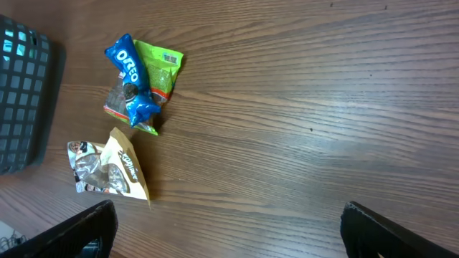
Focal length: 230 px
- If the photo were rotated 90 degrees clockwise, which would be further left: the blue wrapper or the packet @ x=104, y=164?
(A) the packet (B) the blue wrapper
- A
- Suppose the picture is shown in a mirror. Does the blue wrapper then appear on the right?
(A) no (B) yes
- B
